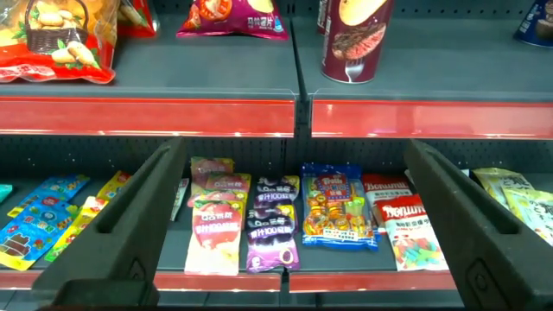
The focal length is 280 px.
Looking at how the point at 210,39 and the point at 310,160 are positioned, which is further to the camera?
the point at 310,160

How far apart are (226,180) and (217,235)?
0.162 metres

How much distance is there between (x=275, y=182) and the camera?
0.740 metres

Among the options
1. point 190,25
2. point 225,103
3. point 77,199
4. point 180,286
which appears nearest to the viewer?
point 225,103

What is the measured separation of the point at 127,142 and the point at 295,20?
21.86 inches

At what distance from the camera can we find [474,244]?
0.085 meters

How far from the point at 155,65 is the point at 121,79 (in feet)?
0.166

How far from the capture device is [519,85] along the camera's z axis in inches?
12.95

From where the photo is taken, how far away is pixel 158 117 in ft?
1.017

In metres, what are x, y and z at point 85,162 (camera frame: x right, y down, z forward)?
(-0.545, 0.011, 0.814)

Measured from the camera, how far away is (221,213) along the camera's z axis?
645 millimetres

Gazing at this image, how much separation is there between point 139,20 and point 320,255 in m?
0.550

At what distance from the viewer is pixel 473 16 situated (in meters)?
0.546

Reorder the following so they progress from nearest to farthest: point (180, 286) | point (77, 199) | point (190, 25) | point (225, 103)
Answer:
point (225, 103), point (190, 25), point (180, 286), point (77, 199)

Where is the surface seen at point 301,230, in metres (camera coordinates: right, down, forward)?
(0.061, 0.162, 0.649)

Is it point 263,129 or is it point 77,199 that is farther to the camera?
point 77,199

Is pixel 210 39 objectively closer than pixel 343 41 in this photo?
No

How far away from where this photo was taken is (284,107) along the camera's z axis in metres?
0.306

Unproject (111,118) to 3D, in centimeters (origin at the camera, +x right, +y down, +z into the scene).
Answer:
(-18.2, -4.5, 31.5)

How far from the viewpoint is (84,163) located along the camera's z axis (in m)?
0.815

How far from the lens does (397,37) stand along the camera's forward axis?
1.517 ft

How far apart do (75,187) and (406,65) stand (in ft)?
2.747

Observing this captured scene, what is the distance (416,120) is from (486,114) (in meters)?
0.079
